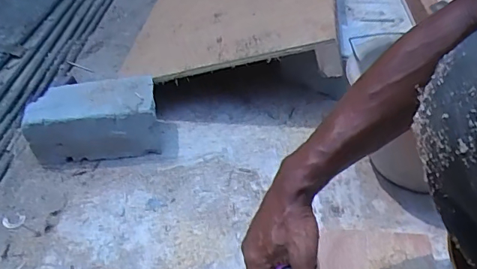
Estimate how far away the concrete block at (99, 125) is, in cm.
78.3
